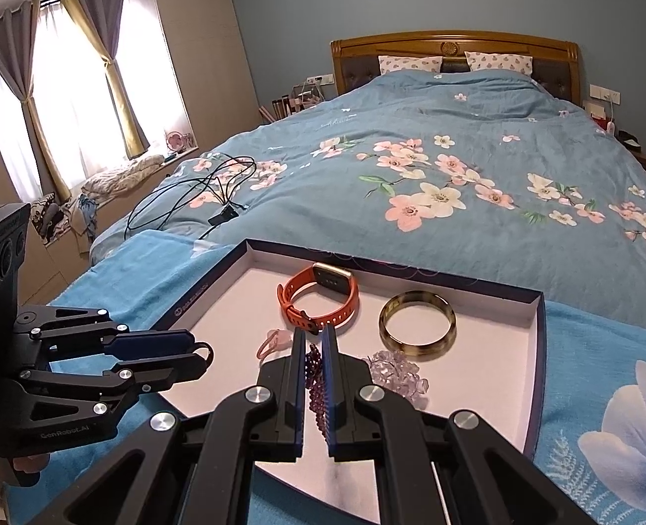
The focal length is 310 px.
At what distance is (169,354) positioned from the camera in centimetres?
17.3

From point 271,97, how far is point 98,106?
62.17 inches

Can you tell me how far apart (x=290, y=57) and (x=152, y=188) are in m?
1.584

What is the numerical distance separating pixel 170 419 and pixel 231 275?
0.260m

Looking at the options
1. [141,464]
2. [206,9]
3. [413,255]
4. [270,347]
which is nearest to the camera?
[141,464]

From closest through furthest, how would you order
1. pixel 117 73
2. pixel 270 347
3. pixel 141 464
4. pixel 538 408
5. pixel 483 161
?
pixel 141 464 → pixel 538 408 → pixel 270 347 → pixel 483 161 → pixel 117 73

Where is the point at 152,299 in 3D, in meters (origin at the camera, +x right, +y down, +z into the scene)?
(-0.198, 0.043, 0.314)

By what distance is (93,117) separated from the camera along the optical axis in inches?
66.25

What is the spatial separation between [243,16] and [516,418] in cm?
316.0

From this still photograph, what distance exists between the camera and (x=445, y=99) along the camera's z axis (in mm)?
1199

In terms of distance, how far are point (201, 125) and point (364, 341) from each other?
8.309 ft

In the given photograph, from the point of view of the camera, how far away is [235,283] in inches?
12.54

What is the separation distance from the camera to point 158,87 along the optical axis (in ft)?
6.439

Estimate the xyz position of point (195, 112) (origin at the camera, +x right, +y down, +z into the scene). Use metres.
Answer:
(-1.034, -1.227, 2.127)

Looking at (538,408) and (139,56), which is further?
(139,56)

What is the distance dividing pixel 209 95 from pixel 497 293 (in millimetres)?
2667

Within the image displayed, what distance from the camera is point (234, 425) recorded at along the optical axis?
0.215 ft

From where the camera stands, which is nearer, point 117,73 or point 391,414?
point 391,414

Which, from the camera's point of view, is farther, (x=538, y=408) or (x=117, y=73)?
(x=117, y=73)

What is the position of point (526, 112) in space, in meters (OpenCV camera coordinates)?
(0.979, -0.711, 1.085)

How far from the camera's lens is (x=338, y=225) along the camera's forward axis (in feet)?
1.595

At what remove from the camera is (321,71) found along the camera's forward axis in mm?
2161

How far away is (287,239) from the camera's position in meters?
0.499
